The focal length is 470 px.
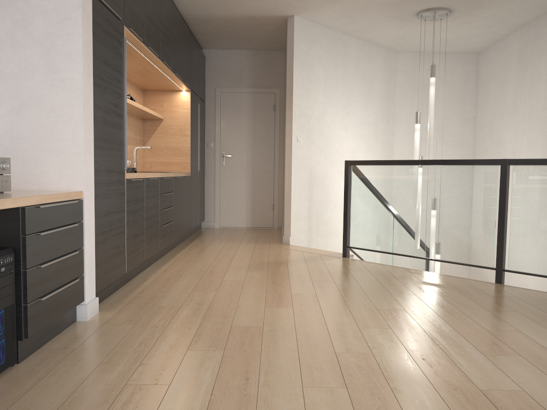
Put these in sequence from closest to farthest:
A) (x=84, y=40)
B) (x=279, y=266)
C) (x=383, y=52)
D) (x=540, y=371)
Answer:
(x=540, y=371), (x=84, y=40), (x=279, y=266), (x=383, y=52)

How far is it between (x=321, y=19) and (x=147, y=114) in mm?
2350

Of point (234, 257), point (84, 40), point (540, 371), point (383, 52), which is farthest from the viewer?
point (383, 52)

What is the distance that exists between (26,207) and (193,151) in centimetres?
421

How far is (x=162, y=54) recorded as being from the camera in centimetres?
446

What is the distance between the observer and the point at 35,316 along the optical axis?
7.11 ft

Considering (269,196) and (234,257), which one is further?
(269,196)

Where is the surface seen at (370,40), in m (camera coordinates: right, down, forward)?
(1.35, -2.27, 6.54)

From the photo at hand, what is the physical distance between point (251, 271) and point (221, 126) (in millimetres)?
3578

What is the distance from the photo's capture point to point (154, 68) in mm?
4651

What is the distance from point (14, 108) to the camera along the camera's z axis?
2.66 metres

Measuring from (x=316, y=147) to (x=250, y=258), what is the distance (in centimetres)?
187

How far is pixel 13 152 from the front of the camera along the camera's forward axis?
2.67 metres

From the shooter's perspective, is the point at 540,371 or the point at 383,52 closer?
the point at 540,371

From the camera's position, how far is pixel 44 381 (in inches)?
76.6

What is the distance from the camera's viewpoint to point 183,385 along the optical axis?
1.92 m

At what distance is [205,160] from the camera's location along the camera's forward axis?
724 centimetres

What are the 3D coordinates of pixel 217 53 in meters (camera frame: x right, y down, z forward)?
(-0.84, -2.29, 7.13)

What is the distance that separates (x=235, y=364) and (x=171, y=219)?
9.92ft

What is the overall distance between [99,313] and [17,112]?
1257mm

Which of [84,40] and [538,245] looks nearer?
[84,40]

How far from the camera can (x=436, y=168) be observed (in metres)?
4.18

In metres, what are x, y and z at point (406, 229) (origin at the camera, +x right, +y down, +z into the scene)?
(1.24, 0.23, 4.41)
